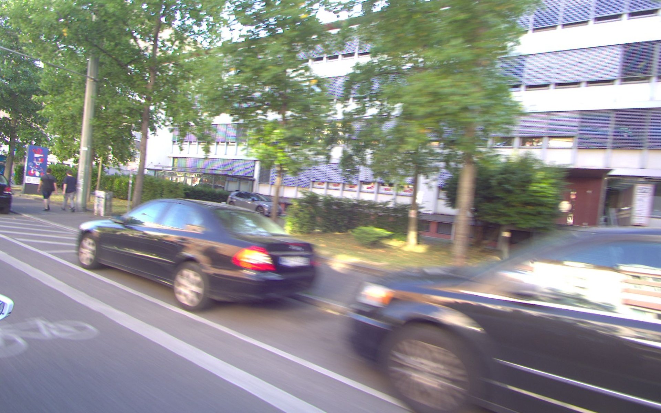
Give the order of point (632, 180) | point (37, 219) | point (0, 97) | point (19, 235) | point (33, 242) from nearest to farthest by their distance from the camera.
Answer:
point (33, 242) < point (19, 235) < point (37, 219) < point (632, 180) < point (0, 97)

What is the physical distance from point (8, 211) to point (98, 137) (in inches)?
177

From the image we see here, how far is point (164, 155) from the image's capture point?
3822 cm

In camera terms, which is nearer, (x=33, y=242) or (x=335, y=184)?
(x=33, y=242)

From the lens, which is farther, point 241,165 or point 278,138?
point 241,165

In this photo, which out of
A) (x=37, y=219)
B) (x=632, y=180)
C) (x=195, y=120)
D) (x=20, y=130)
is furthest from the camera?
(x=20, y=130)

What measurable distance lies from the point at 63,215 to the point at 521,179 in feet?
58.6

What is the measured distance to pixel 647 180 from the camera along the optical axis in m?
17.2

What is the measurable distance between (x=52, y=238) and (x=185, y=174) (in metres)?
23.2

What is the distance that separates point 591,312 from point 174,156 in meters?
40.1

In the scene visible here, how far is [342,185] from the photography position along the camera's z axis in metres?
26.2

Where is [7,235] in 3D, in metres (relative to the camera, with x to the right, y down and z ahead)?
(-8.21, 0.48, 8.60)

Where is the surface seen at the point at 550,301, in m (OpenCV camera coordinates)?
(1.49, 0.56, 2.31)

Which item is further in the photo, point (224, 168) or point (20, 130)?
point (224, 168)

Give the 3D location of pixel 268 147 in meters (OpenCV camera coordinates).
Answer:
(-2.21, -2.30, 11.87)

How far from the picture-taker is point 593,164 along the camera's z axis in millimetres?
18316

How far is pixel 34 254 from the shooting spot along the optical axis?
6838mm

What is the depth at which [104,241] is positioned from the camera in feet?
18.8

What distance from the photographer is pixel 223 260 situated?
4.36 m

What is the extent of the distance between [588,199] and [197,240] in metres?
20.9

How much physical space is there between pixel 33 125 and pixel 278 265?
97.3ft

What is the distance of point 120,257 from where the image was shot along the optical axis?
214 inches

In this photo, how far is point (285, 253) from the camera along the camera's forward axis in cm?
460
